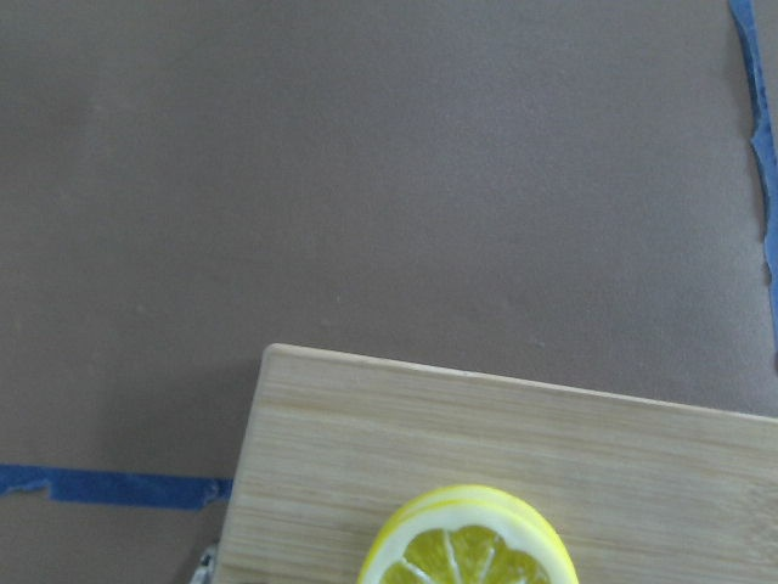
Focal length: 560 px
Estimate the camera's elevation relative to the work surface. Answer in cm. 19.5 cm
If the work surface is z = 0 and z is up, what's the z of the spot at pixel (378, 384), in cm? 1.9 cm
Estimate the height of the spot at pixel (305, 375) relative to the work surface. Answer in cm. 1.9 cm
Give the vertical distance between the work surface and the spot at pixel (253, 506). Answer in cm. 1.9 cm
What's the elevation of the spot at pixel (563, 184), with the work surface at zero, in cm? 0.0 cm
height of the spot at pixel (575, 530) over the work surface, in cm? 1.9 cm
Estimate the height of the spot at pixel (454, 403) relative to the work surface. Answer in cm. 1.9 cm
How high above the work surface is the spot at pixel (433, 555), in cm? 3.8 cm
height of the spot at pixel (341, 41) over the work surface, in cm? 0.0 cm
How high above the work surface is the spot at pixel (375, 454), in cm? 1.9 cm
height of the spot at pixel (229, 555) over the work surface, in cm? 1.9 cm
